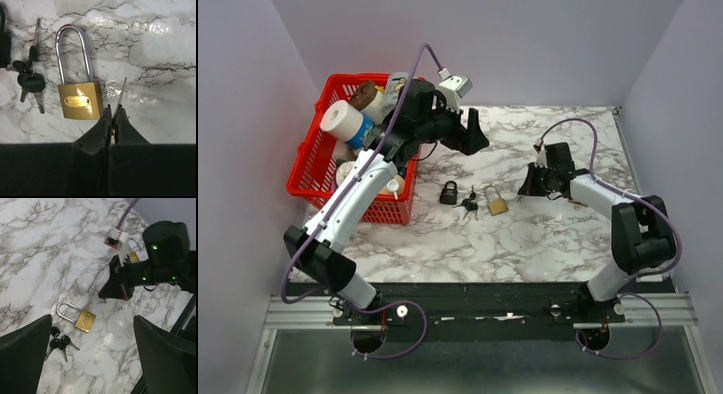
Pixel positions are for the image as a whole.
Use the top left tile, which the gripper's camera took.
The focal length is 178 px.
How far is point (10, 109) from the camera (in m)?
0.30
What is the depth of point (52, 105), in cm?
25.6
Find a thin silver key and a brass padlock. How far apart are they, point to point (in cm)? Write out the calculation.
Thin silver key: at (121, 92), depth ≈ 20.5 cm
Brass padlock: at (79, 98), depth ≈ 21.2 cm
Offset in the image plane ≈ 5.1 cm
Depth offset = 21.2 − 20.5 = 0.7 cm
Straight-line distance = √(offset in the image plane² + depth offset²) = √(5.1² + 0.7²) = 5.1 cm
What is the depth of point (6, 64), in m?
0.26
